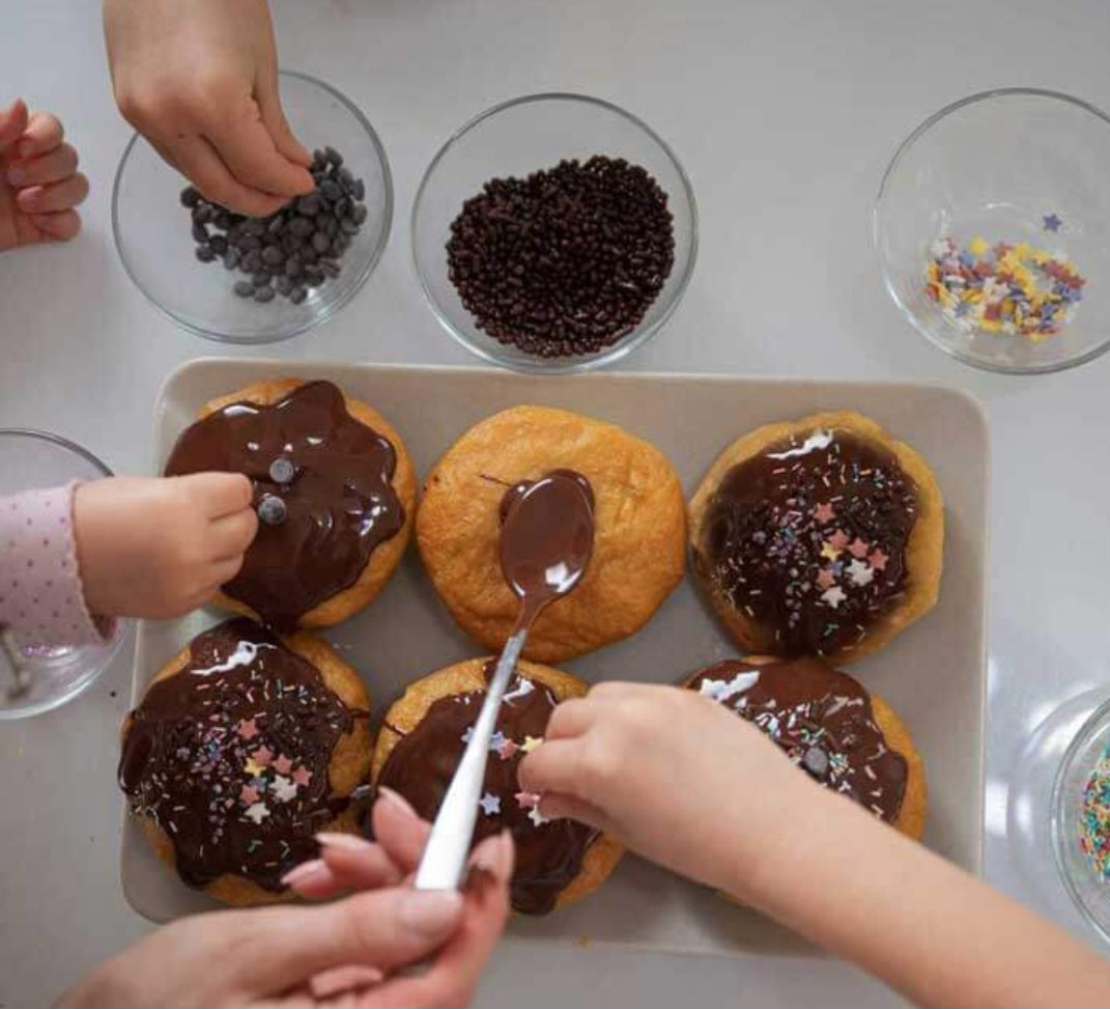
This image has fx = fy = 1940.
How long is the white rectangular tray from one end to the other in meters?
Around 0.305 meters long.

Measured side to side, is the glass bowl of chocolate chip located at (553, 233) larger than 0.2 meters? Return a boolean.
false

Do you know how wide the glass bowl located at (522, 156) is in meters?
0.104 meters

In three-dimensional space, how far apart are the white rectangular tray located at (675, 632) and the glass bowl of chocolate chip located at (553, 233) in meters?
It comes to 0.151 meters.

